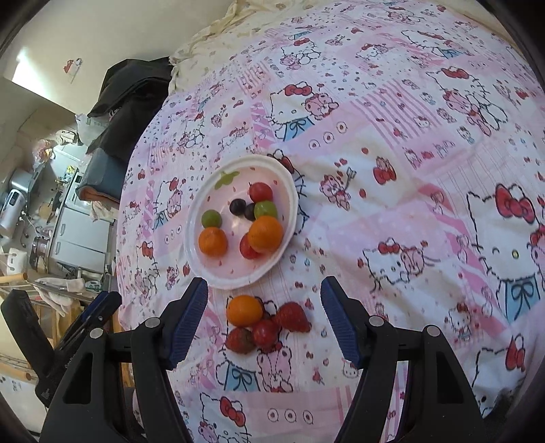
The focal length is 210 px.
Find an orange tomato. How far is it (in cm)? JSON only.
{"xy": [245, 311], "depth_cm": 22.2}
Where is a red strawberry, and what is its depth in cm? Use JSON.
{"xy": [290, 316], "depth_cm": 19.7}
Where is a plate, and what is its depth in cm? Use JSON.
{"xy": [231, 271], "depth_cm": 28.2}
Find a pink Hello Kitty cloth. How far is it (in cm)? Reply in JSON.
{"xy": [404, 120], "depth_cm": 18.0}
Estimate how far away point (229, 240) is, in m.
0.310
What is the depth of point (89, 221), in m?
1.989
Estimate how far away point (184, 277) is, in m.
0.323
